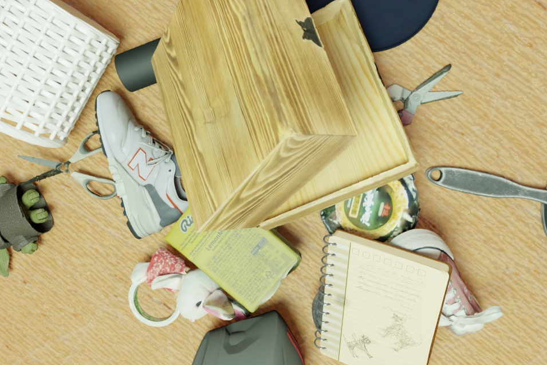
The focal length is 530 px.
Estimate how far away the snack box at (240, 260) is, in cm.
78.4
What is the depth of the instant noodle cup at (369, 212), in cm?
76.8
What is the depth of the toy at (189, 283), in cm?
82.0
